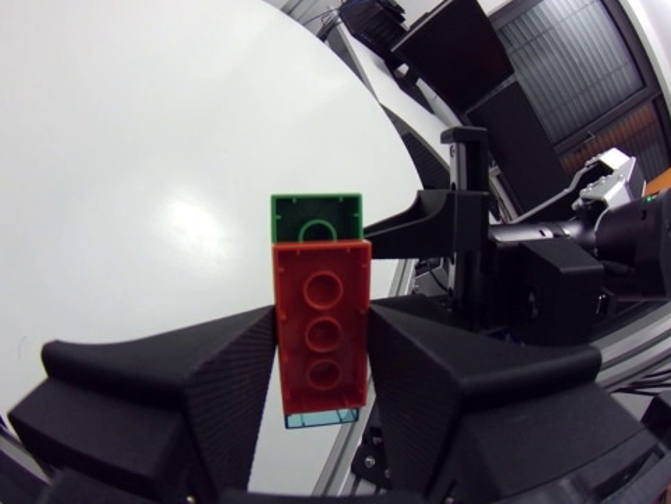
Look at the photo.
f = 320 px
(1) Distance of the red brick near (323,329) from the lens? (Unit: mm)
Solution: The depth is 103 mm.
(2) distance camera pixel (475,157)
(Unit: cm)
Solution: Pixel (475,157) sits about 15.4 cm away.
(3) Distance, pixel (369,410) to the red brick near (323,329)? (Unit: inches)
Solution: They're about 11.5 in apart.
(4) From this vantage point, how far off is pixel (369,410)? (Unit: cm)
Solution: 34.2 cm or so.
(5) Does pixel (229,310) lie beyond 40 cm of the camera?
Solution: No.
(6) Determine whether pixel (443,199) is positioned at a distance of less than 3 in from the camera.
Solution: No.
